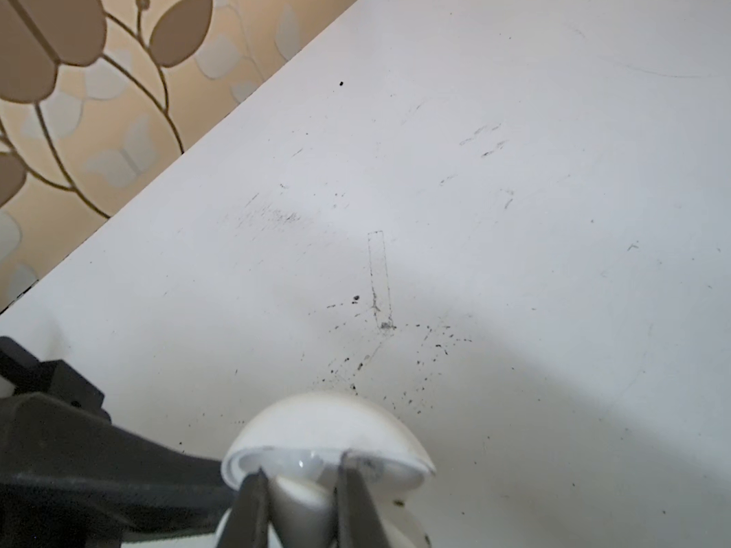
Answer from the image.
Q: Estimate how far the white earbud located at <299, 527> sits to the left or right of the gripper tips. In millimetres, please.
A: Right: 1 mm
